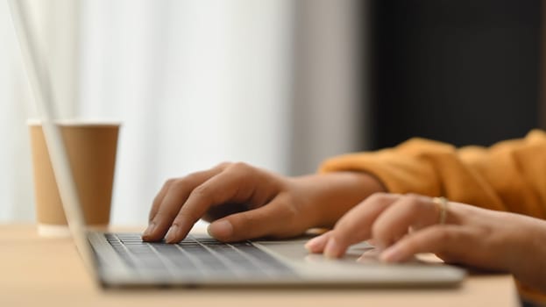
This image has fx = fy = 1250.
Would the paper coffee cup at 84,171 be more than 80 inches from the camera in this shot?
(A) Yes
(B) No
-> B
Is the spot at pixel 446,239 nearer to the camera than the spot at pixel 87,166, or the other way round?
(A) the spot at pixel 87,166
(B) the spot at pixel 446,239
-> B
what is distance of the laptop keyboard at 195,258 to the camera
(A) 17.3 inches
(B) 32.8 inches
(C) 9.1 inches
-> B
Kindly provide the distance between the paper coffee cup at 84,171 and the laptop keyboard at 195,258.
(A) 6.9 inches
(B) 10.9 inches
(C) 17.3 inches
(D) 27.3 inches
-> B
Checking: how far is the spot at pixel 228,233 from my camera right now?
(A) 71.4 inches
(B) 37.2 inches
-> B
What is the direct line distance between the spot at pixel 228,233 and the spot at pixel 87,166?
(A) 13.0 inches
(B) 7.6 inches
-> B
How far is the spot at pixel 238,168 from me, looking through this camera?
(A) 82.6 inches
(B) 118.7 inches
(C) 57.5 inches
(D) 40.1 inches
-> D
